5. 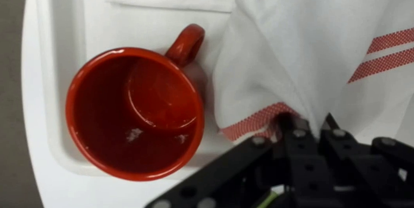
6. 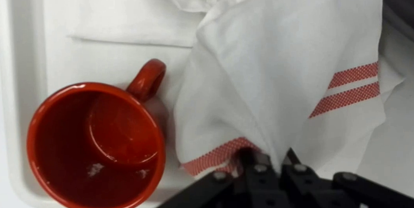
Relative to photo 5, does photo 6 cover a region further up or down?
up
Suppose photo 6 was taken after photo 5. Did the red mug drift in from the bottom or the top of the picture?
the top
